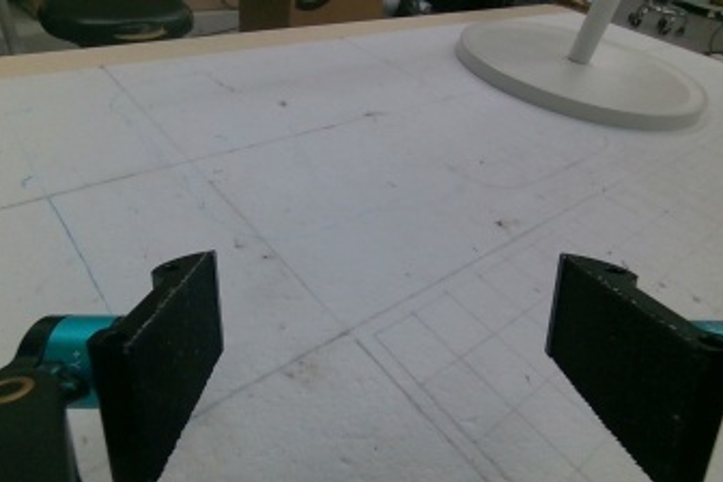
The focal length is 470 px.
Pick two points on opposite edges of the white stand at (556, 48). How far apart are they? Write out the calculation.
Physical size: about 20.4 cm
Edge pixels: (469, 27), (698, 84)
Size in pixels = sqrt((698 - 469)^2 + (84 - 27)^2) = 236 px
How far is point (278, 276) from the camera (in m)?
0.183
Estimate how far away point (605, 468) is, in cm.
14.0
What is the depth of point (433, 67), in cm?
38.3
